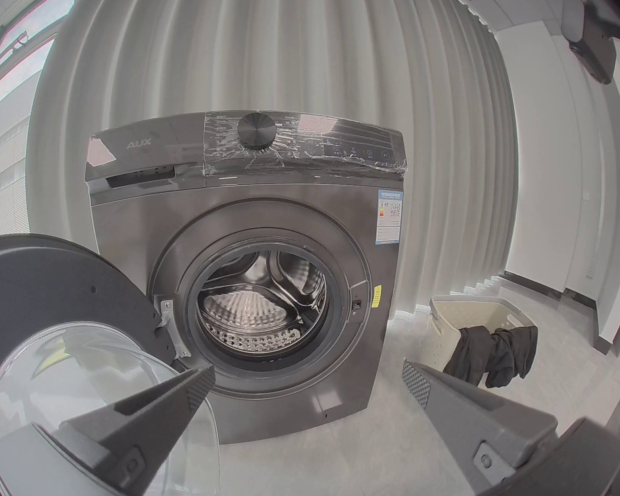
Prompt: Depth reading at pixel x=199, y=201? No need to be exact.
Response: 28 cm

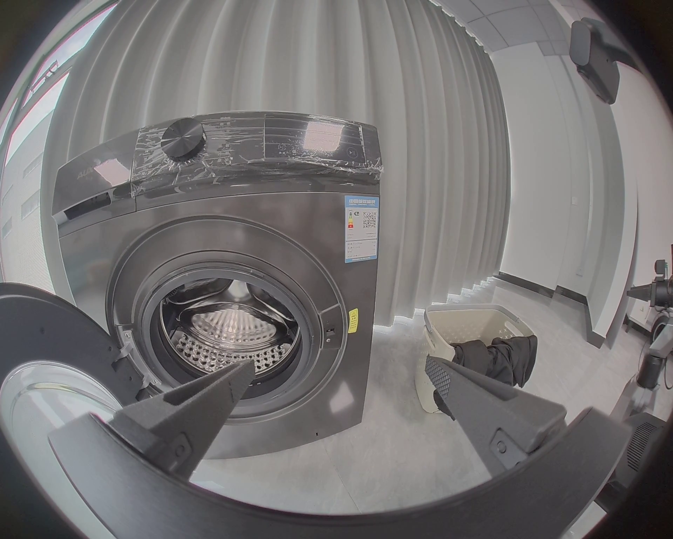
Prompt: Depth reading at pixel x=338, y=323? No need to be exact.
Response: 34 cm

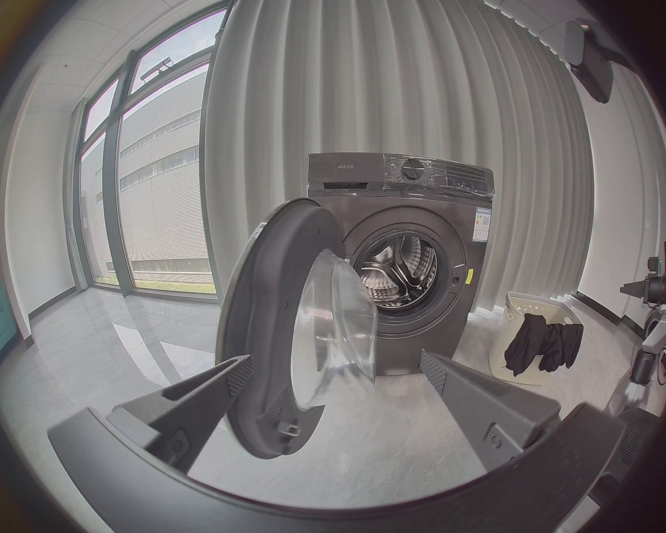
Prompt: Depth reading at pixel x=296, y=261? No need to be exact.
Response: 19 cm

